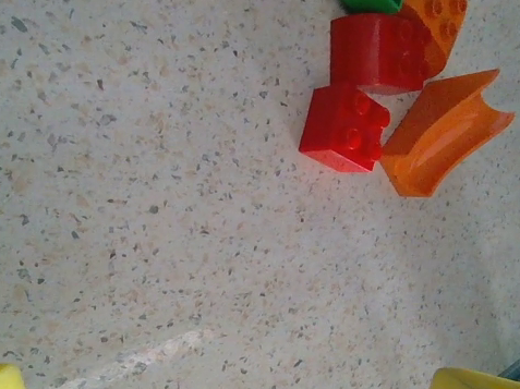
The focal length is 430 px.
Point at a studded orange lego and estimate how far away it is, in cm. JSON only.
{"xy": [433, 1], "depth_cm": 20.5}
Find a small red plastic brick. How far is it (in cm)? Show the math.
Position in the image: (346, 123)
Opposite edges: (335, 169), (356, 89)
Size in the image = √((356 − 335)² + (169 − 89)²) = 83 px
Real size ≈ 3.8 cm
Distance from the camera = focal length × real size / size in the image = 430 × 3.8 / 83 = 19.7 cm
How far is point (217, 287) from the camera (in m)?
0.181
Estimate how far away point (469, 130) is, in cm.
22.9
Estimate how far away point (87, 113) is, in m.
0.145
